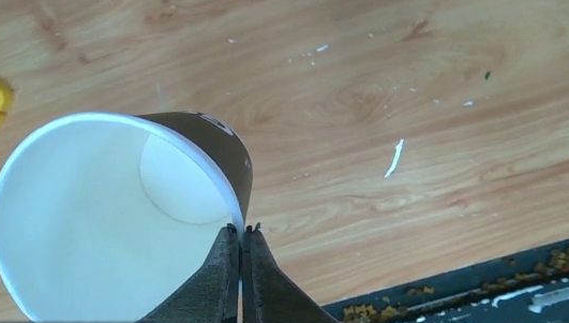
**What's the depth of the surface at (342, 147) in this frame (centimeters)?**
approx. 38.3 centimeters

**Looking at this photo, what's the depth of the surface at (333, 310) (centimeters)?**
approx. 42.3 centimeters

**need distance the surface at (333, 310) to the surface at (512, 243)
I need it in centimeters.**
approx. 16.5 centimeters

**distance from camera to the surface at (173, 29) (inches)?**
approx. 14.0 inches

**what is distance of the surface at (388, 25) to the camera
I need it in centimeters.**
approx. 36.9 centimeters

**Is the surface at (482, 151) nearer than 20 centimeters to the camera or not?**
nope

